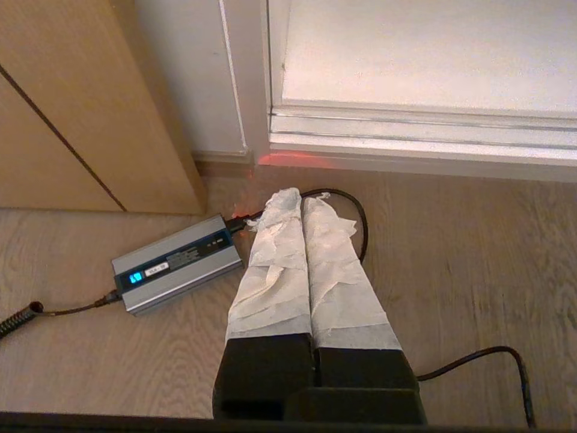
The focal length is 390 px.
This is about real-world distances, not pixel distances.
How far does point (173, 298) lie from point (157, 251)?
95 mm

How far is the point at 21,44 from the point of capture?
39.6 centimetres

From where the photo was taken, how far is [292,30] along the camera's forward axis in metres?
0.912

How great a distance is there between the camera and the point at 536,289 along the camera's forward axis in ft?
2.507

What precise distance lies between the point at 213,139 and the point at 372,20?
480 millimetres

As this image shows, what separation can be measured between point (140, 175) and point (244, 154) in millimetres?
231

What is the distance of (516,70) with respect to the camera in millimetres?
872

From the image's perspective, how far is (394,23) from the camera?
92.1cm

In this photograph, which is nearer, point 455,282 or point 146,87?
point 146,87

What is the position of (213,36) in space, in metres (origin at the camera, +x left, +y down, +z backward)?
(0.107, -0.252, -0.544)

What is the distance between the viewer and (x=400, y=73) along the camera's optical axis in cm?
86.5

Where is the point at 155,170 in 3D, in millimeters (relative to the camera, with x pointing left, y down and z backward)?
(219, -76, -633)

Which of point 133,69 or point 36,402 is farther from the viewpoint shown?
point 36,402

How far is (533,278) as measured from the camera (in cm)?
77.3

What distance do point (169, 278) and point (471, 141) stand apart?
64.7 centimetres

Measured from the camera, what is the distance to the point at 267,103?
0.690 meters

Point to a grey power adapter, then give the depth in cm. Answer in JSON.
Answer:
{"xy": [179, 265], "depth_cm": 71.7}
